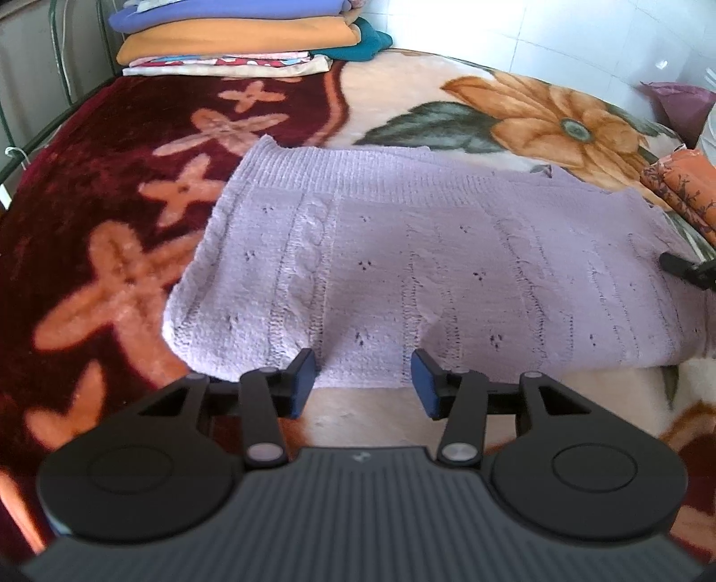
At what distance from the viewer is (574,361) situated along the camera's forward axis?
18.8 centimetres

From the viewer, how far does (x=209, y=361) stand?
15.9 centimetres

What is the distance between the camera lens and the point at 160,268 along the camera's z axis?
0.727ft

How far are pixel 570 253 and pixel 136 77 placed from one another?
2.244 feet

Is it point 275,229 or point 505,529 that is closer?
point 505,529

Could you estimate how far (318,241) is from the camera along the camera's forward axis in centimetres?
22.6

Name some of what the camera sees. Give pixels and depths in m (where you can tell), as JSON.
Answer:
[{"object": "metal bed rail", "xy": [45, 134]}, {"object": "orange patterned cloth", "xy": [684, 187]}, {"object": "lilac cable-knit sweater", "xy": [447, 269]}, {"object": "floral blanket", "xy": [403, 89], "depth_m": 0.489}]

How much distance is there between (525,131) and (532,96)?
152 millimetres

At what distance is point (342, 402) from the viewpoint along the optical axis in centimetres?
17.1

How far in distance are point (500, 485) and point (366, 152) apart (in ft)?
1.003

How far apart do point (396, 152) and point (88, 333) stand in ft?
1.042

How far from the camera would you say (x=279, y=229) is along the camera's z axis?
23.0 centimetres

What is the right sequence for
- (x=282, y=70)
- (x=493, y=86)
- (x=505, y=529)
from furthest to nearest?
(x=493, y=86) > (x=282, y=70) > (x=505, y=529)

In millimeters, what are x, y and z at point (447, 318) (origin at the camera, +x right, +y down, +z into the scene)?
(50, 25, 191)

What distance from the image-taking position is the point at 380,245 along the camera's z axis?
22.5 centimetres

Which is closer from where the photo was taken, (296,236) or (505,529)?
(505,529)

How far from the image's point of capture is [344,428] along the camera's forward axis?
0.532ft

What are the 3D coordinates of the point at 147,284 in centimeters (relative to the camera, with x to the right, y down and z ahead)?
(-15.9, 0.6, 20.9)
